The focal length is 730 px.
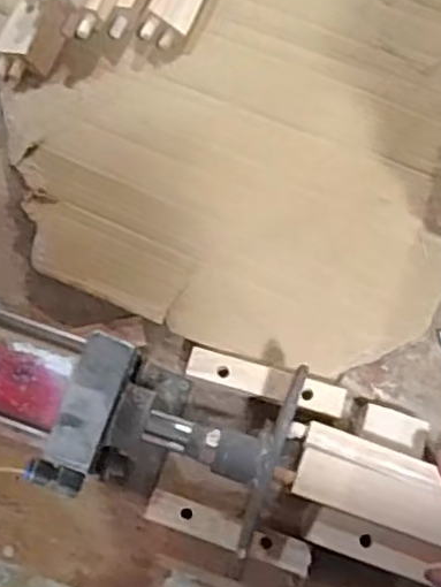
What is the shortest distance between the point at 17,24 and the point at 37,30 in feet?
0.070

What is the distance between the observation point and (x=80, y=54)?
0.656 metres

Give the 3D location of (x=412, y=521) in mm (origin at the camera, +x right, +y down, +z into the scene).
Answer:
(132, 157, 507)

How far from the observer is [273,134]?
2.084ft

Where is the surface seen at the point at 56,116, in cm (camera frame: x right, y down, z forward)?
(-14.1, -15.2, 63.1)

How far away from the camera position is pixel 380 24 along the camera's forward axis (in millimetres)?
684

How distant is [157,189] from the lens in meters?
0.621

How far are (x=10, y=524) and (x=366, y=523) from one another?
0.270 metres

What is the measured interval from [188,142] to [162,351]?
183mm

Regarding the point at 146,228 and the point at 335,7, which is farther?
the point at 335,7

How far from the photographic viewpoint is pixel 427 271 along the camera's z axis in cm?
61.4

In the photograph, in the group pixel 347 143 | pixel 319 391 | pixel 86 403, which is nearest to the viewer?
pixel 86 403

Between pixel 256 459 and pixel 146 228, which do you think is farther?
pixel 146 228

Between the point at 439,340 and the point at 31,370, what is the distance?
0.325 metres

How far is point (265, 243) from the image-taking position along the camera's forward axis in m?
0.611

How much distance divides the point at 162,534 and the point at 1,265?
0.848 ft

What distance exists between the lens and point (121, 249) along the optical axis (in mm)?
603

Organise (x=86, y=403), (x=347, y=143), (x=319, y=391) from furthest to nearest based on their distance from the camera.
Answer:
(x=347, y=143) > (x=319, y=391) > (x=86, y=403)

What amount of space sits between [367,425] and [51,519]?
255 millimetres

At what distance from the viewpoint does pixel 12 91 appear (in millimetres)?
637

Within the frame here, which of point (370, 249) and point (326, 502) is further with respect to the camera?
point (370, 249)

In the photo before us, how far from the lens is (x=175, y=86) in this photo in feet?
2.137

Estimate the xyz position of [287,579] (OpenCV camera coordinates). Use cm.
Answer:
(5.1, 21.9, 55.9)
